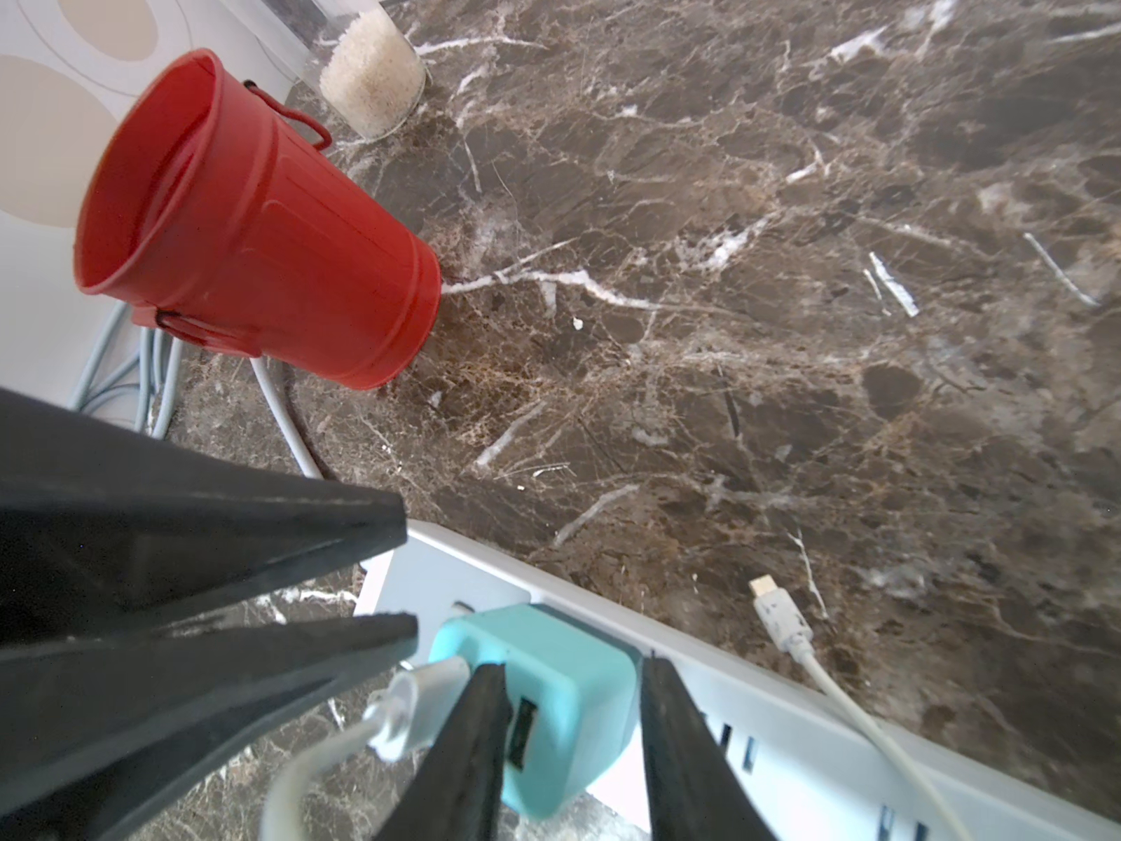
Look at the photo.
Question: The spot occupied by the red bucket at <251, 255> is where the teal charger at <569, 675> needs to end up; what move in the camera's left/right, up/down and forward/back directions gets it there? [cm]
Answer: left 12.2 / up 10.8 / forward 8.1

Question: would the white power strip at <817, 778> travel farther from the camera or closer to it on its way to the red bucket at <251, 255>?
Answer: farther

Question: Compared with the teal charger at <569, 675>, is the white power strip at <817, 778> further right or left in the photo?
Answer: right

